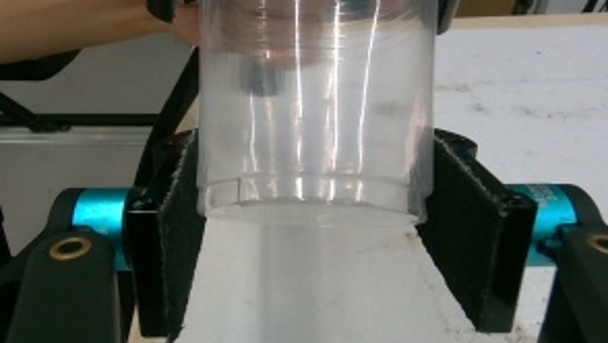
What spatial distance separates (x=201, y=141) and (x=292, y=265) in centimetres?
17.0

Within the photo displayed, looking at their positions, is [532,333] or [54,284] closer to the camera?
[54,284]

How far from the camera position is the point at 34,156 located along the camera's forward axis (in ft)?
4.06

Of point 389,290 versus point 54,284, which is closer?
point 54,284

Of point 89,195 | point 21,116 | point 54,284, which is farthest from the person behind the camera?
point 21,116

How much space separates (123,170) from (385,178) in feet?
4.03

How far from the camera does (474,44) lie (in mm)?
499

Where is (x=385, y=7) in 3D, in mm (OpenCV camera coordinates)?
(16, -32, 87)

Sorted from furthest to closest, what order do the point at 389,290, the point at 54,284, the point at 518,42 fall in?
the point at 518,42 → the point at 389,290 → the point at 54,284

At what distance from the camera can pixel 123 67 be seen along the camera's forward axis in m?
1.68

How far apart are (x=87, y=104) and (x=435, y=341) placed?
150.4cm

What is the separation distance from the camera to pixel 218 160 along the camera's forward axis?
0.09 m

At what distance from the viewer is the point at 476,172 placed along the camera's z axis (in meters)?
0.09

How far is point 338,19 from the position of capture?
8.5 centimetres

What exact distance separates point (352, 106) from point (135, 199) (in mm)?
44

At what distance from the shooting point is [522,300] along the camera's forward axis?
243 mm

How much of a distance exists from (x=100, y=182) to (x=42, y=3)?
3.024 feet

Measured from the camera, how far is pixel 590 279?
0.07 meters

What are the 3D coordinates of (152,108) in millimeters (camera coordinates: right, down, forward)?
(-504, -209, 1442)

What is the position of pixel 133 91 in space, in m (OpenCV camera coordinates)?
(-0.606, -0.283, 1.533)

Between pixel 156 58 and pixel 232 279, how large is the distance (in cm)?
168.7

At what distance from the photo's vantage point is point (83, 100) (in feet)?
4.84

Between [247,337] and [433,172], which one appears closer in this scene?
[433,172]
